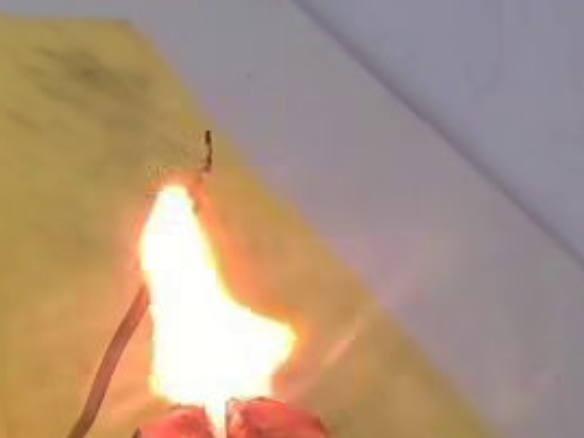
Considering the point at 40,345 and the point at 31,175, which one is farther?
the point at 31,175

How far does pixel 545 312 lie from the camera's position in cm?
57.1

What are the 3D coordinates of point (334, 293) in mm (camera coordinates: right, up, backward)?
(21, -39, -444)

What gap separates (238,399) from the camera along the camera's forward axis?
0.10 metres

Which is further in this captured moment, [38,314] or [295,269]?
[295,269]

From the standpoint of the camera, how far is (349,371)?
0.40m

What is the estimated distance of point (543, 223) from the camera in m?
0.69

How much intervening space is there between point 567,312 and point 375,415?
0.811 ft

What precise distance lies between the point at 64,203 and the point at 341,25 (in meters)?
0.47

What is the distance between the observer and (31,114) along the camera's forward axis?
17.05 inches

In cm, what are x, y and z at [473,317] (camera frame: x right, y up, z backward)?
(10.6, -5.9, -52.0)

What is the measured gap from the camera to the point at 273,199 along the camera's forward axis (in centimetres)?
48.5

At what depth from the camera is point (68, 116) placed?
0.45m

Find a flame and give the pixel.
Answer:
(203, 321)

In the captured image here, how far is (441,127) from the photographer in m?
0.74

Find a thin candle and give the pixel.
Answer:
[101,375]

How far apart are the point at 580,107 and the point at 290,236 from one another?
30.6 cm

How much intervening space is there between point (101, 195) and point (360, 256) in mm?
171

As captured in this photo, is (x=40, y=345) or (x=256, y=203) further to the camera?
(x=256, y=203)
